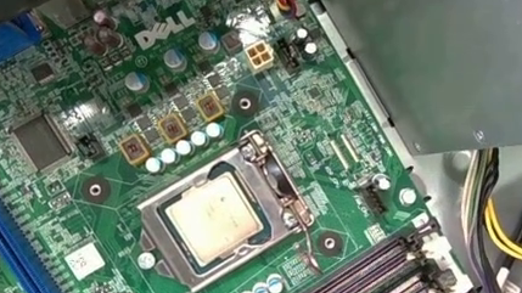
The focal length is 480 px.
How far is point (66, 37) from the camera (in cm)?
20.7
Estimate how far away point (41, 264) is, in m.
0.203
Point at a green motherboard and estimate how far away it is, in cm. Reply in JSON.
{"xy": [73, 196], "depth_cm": 20.7}
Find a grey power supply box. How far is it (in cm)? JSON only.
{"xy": [487, 1], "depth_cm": 12.4}
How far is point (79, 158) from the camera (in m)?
0.207
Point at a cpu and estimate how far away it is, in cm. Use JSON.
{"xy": [212, 219], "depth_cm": 21.0}
